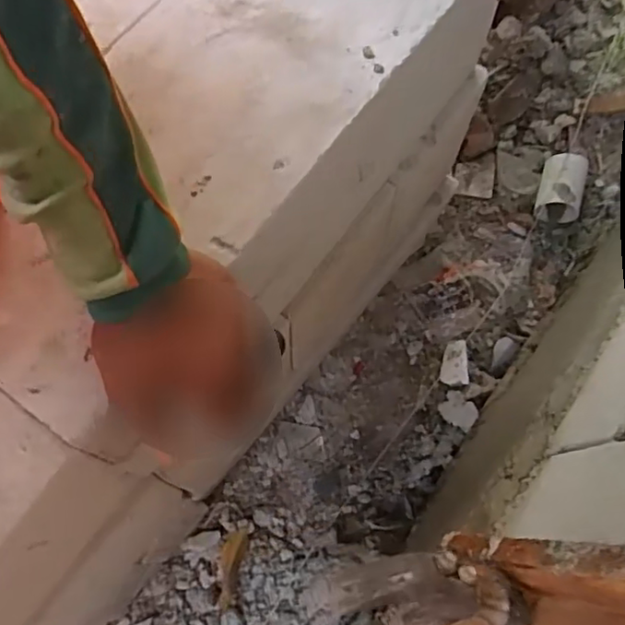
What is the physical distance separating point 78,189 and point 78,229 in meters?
0.029

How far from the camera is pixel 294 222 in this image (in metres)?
0.492

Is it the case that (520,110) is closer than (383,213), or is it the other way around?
(383,213)

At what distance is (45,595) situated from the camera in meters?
0.508

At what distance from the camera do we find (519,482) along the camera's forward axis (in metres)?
0.542

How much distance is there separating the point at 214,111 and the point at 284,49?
83mm

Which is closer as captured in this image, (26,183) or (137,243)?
(26,183)

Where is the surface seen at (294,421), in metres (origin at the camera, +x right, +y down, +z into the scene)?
(-0.029, 0.179, 0.996)

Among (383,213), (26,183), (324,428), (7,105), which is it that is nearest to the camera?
(7,105)

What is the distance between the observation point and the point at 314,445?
97.7 centimetres

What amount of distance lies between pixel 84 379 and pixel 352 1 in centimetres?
37.4

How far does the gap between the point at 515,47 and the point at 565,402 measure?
827 mm

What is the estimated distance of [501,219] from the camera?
3.691 feet

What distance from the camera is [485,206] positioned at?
1.136 meters

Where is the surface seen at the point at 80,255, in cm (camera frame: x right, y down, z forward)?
(-12.9, -3.1, 33.8)

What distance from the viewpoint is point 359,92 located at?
47.9cm

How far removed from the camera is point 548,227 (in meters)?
1.109

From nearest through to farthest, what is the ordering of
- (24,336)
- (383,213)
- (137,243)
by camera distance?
1. (137,243)
2. (24,336)
3. (383,213)

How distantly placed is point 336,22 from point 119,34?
17.8 centimetres

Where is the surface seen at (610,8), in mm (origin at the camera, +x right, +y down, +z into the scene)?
(588, -599, 1199)

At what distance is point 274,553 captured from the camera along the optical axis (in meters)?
0.913

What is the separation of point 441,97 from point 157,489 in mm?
503

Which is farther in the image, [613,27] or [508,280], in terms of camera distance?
[613,27]
